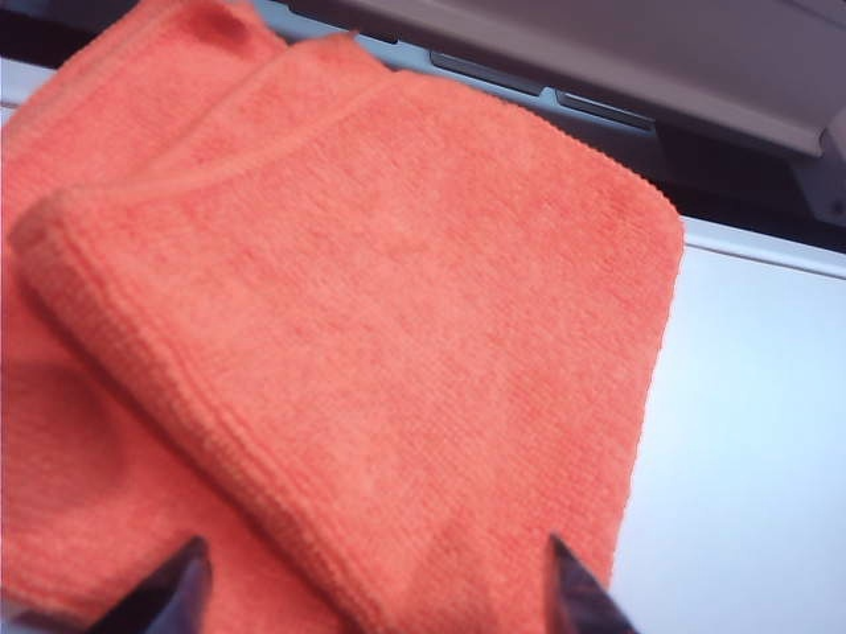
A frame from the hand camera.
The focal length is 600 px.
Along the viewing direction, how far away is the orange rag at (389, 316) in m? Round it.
about 0.15 m
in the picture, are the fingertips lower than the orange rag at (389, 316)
yes
